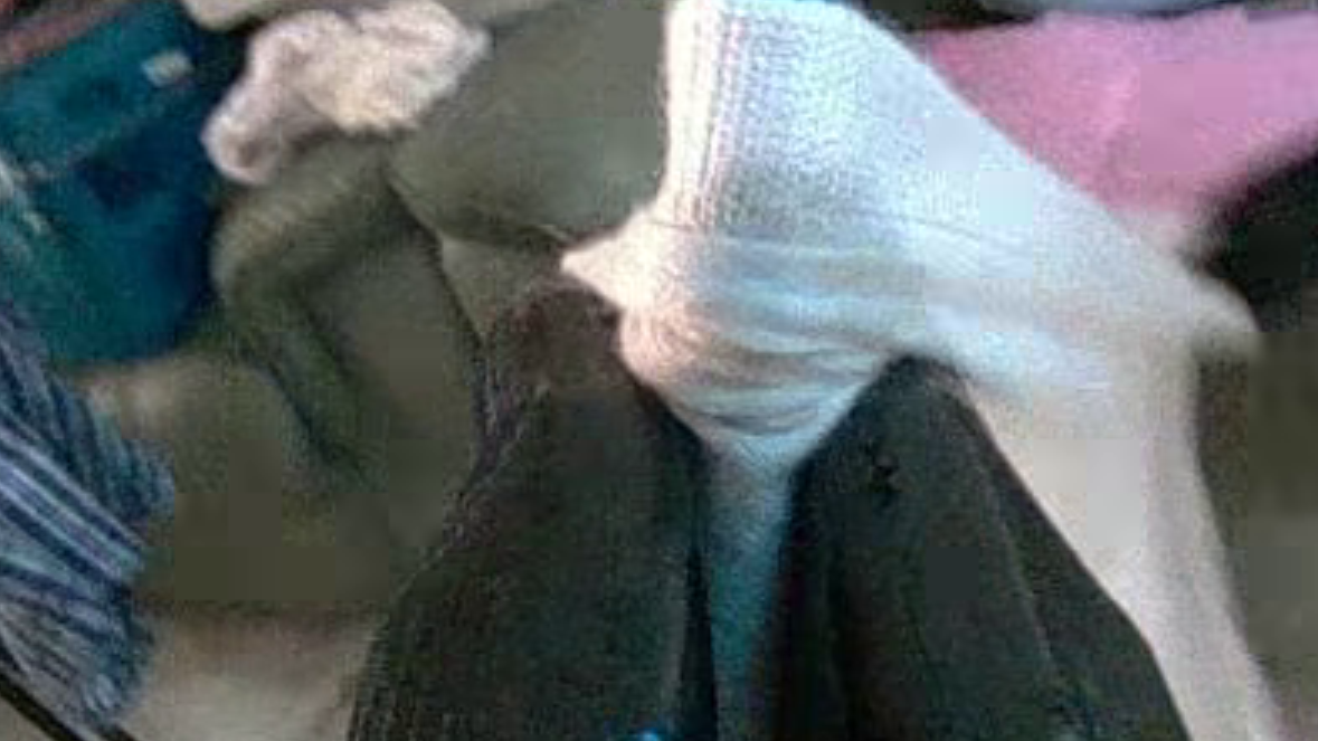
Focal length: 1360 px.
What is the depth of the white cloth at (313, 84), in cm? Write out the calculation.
Real size ≈ 22.5 cm
Endpoints: (204, 126), (468, 26)
Size in the image = sqrt((468 - 204)^2 + (126 - 26)^2) = 282 px
Distance from the camera = focal length * real size / size in the image = 1360 * 22.5 / 282 = 108.5 cm
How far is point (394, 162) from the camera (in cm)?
103.3
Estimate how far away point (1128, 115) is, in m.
0.927
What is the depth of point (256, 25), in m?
1.236
